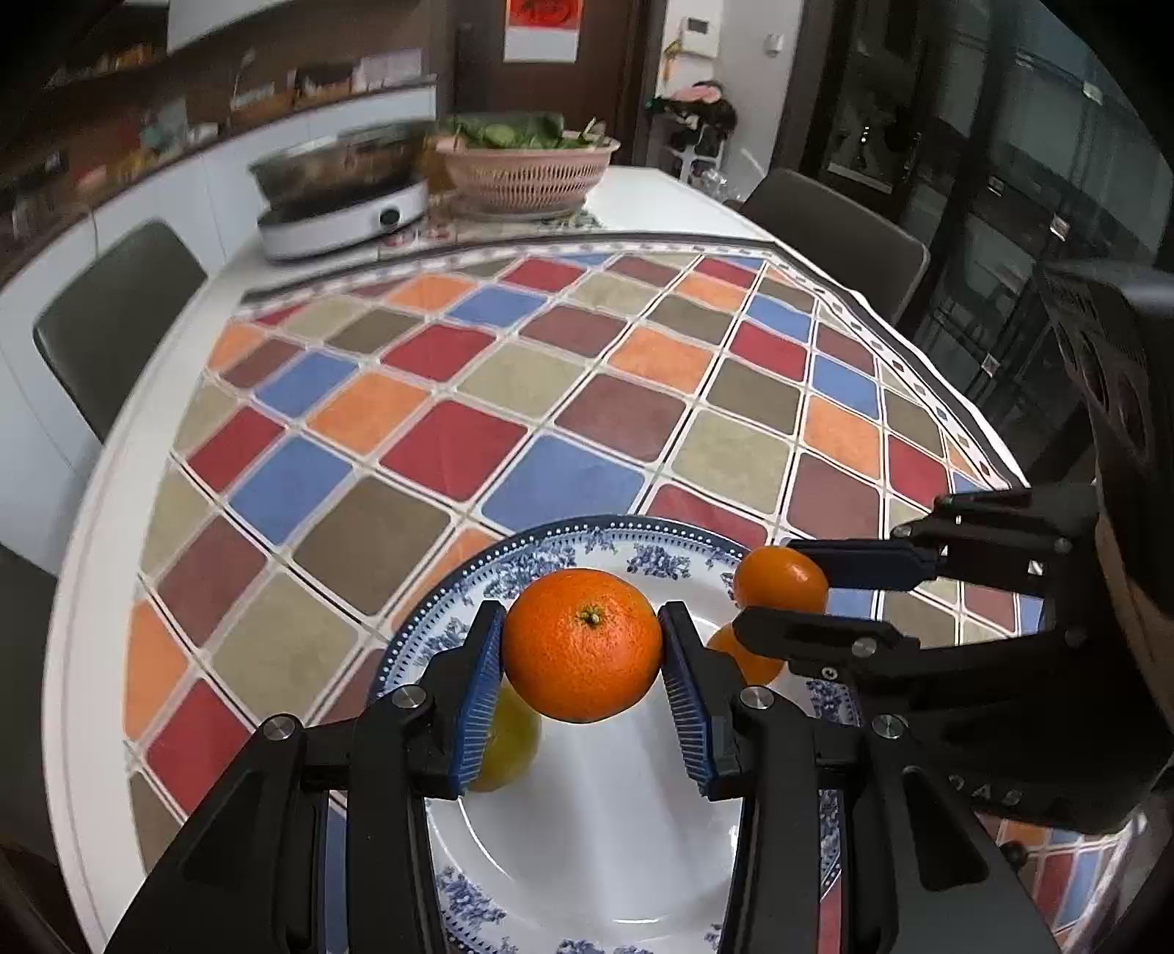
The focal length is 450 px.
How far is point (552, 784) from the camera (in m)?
0.150
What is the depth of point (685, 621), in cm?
10.4
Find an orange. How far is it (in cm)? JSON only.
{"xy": [580, 637], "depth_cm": 9.3}
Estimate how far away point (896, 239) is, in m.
0.459
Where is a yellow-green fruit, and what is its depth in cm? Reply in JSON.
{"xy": [515, 730], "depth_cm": 13.4}
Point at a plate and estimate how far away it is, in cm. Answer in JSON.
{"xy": [605, 853], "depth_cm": 13.4}
